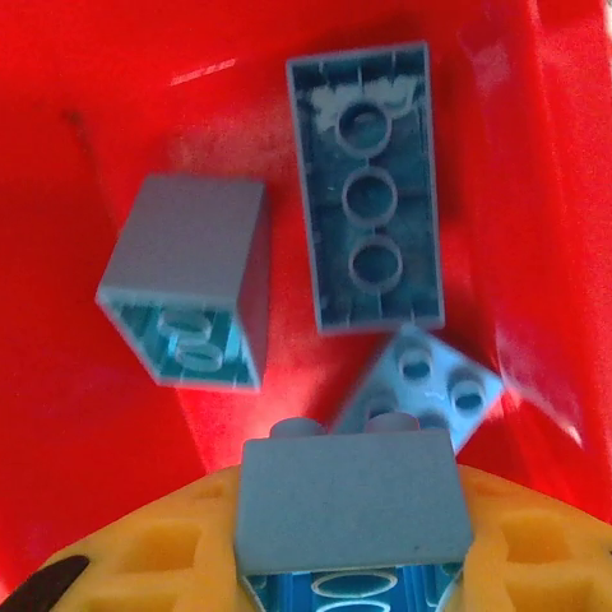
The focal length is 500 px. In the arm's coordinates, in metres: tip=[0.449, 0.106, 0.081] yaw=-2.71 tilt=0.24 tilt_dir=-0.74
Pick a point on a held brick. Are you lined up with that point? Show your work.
Held brick: pixel (351, 517)
Where the gripper would land: (347, 495)
Error right in the image ≈ 0.003 m
Error up in the image ≈ 0.012 m, after correcting for the viewing angle (in raw pixels, the point is below the landing spot)
Image right, in the arm's axes = (cos(yaw), sin(yaw)) = (cos(-2.71), sin(-2.71)) = (-0.908, -0.418)
Image up, in the arm's axes = (-sin(yaw), cos(yaw)) = (0.418, -0.908)
Move = error right × image right + error up × image up = 0.003 × (-0.908, -0.418) + 0.012 × (0.418, -0.908) = (0.002, -0.012) m
Goal = tip + move = (0.449, 0.106) + (0.002, -0.012) = (0.451, 0.094) m
Distance to move = √(0.002² + (-0.012)²) = 0.012 m
Lined up (within 0.02 m)? 0.012 < 0.02, so yes
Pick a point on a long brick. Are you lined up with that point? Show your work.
Long brick: pixel (365, 203)
Where the gripper would land: (347, 495)
Error right in the image ≈ 0.002 m
Error up in the image ≈ 0.053 m
Image right, in the arm's axes = (cos(yaw), sin(yaw)) = (cos(-2.71), sin(-2.71)) = (-0.908, -0.418)
Image up, in the arm's axes = (-sin(yaw), cos(yaw)) = (0.418, -0.908)
Move = error right × image right + error up × image up = 0.002 × (-0.908, -0.418) + 0.053 × (0.418, -0.908) = (0.020, -0.049) m
Goal = tip + move = (0.449, 0.106) + (0.020, -0.049) = (0.469, 0.057) m
Distance to move = √(0.020² + (-0.049)²) = 0.053 m
Lined up (within 0.02 m)? 0.053 ≥ 0.02, so no
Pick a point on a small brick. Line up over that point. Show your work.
Small brick: pixel (421, 383)
Where the gripper would land: (347, 495)
Error right in the image ≈ 0.017 m
Error up in the image ≈ 0.008 m
Image right, in the arm's axes = (cos(yaw), sin(yaw)) = (cos(-2.71), sin(-2.71)) = (-0.908, -0.418)
Image up, in the arm's axes = (-sin(yaw), cos(yaw)) = (0.418, -0.908)
Move = error right × image right + error up × image up = 0.017 × (-0.908, -0.418) + 0.008 × (0.418, -0.908) = (-0.012, -0.014) m
Goal = tip + move = (0.449, 0.106) + (-0.012, -0.014) = (0.437, 0.092) m
Distance to move = √((-0.012)² + (-0.014)²) = 0.018 m
Lined up already (within 0.02 m)? 0.018 < 0.02, so yes
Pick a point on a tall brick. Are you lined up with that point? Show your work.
Tall brick: pixel (190, 273)
Where the gripper would land: (347, 495)
Error right in the image ≈ -0.037 m
Error up in the image ≈ 0.038 m
Image right, in the arm's axes = (cos(yaw), sin(yaw)) = (cos(-2.71), sin(-2.71)) = (-0.908, -0.418)
Image up, in the arm's axes = (-sin(yaw), cos(yaw)) = (0.418, -0.908)
Move = error right × image right + error up × image up = -0.037 × (-0.908, -0.418) + 0.038 × (0.418, -0.908) = (0.049, -0.019) m
Goal = tip + move = (0.449, 0.106) + (0.049, -0.019) = (0.498, 0.087) m
Distance to move = √(0.049² + (-0.019)²) = 0.053 m
Lined up (within 0.02 m)? 0.053 ≥ 0.02, so no
